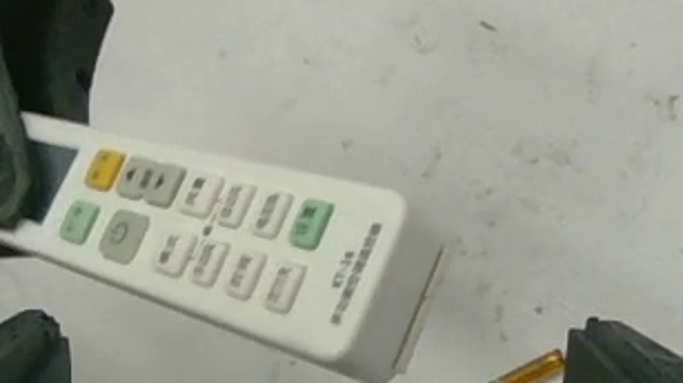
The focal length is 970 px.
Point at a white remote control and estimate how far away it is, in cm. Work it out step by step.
Position in the image: (292, 254)
Edges: (189, 312), (245, 161)
Apparent size = sqrt((245 - 189)^2 + (312 - 161)^2) = 161 px
Actual size: about 3.4 cm
Distance = focal length * actual size / apparent size = 970 * 3.4 / 161 = 20.5 cm
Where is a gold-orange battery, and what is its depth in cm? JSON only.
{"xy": [541, 370], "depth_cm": 47.3}
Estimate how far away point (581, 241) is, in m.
0.499
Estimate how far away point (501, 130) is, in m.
0.549
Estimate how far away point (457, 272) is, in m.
0.524
